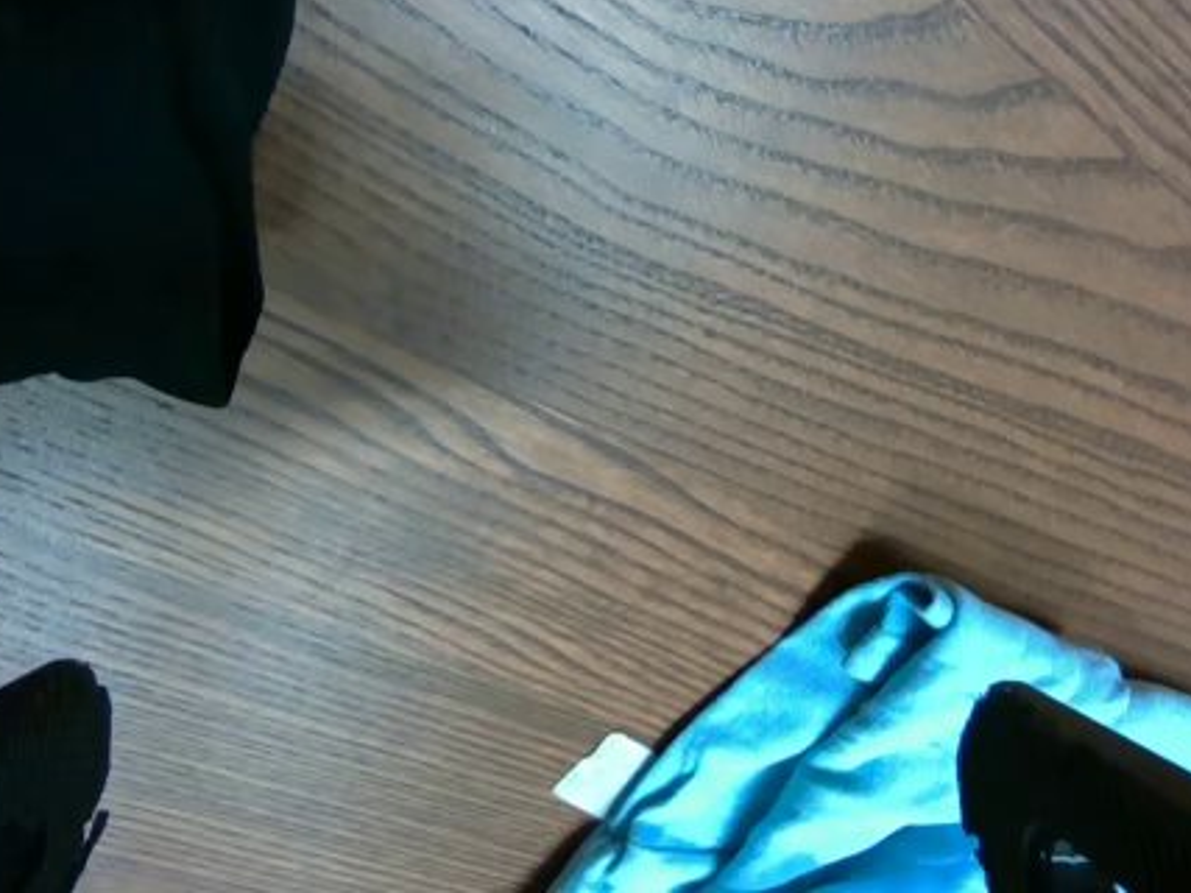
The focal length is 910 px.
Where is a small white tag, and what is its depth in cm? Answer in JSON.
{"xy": [598, 779], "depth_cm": 25.6}
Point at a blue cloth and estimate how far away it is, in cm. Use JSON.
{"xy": [796, 799], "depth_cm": 25.1}
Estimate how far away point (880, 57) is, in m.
0.190
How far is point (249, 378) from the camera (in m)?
0.188
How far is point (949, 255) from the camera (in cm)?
21.4
